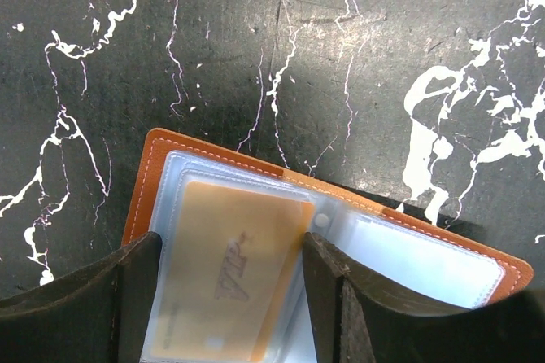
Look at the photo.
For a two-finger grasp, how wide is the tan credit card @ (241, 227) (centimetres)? Around 5.2 centimetres, I'd say.
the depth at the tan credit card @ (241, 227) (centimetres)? The tan credit card @ (241, 227) sits about 14.1 centimetres away.
